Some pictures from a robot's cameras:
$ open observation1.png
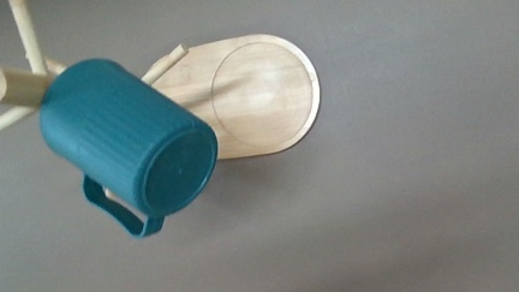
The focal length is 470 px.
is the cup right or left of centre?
Left.
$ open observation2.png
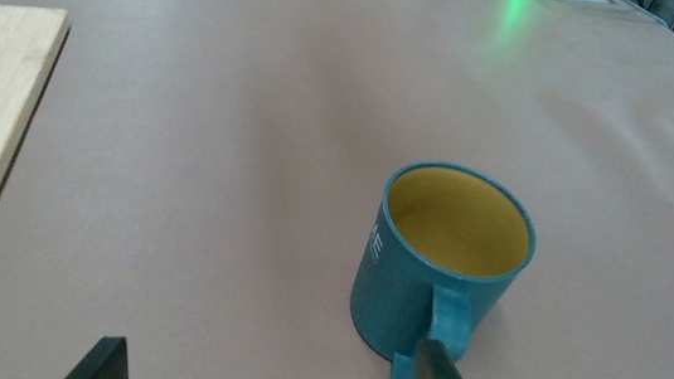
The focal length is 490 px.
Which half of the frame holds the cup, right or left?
Right.
